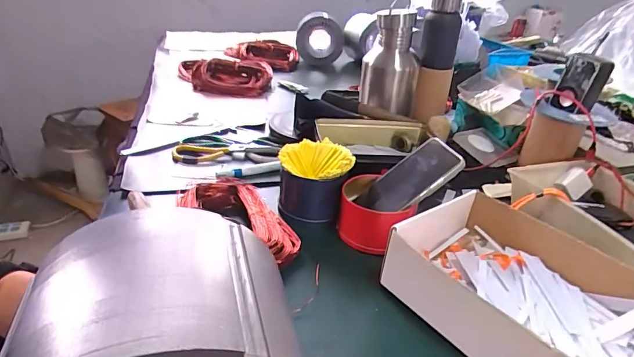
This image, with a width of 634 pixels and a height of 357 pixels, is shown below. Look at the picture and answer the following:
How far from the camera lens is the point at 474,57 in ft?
3.57

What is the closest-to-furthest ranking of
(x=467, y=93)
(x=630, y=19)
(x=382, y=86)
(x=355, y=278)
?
(x=355, y=278) < (x=382, y=86) < (x=467, y=93) < (x=630, y=19)

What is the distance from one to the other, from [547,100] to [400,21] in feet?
1.00

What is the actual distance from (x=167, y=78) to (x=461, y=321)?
1090 mm

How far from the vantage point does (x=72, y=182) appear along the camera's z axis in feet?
6.67

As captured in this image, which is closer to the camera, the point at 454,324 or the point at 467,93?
the point at 454,324

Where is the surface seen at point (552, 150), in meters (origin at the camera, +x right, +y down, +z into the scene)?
(0.423, -0.051, 0.730)

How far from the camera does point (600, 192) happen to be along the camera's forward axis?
68.3 centimetres

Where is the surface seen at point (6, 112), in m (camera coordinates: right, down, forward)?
(-1.474, -0.313, 1.932)

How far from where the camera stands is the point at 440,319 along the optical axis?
0.43 meters

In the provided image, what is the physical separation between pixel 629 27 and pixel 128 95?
1.89 meters

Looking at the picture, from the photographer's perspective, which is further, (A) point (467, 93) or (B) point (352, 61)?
(B) point (352, 61)

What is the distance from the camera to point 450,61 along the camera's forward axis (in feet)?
2.91

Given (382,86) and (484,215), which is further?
(382,86)

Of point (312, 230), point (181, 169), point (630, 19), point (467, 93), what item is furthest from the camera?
point (630, 19)

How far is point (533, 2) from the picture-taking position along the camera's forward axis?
2437mm

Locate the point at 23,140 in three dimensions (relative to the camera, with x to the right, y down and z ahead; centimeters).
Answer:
(-143.7, -18.6, 199.1)

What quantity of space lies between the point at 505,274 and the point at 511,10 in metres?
2.54

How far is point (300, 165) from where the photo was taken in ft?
1.98

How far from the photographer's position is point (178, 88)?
1.16 metres

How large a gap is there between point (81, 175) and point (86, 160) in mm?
81

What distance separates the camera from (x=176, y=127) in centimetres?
86.9

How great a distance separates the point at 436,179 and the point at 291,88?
734 mm
